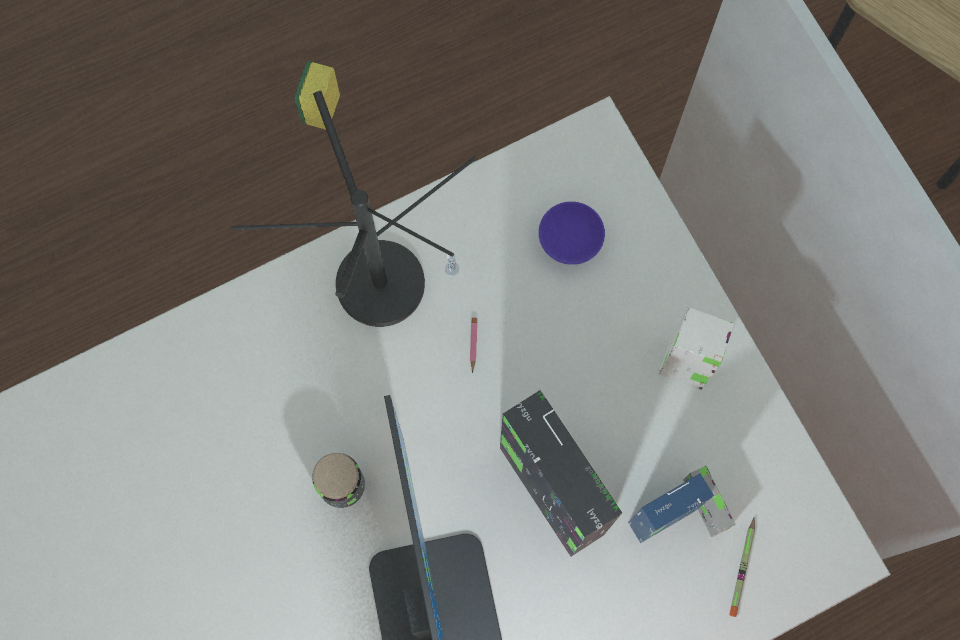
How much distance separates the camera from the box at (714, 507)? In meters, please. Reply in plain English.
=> The camera is separated from the box at (714, 507) by 1.99 metres.
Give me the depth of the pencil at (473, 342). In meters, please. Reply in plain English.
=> Judging by eye, the pencil at (473, 342) is 2.12 metres from the camera.
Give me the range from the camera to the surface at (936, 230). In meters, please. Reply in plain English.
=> The distance between the lens and the surface at (936, 230) is 1.83 metres.
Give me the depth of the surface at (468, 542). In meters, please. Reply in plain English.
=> The distance from the camera to the surface at (468, 542) comes out to 2.04 metres.
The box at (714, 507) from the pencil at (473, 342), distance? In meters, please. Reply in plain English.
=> Taking depth into account, the box at (714, 507) and the pencil at (473, 342) are 0.44 metres apart.
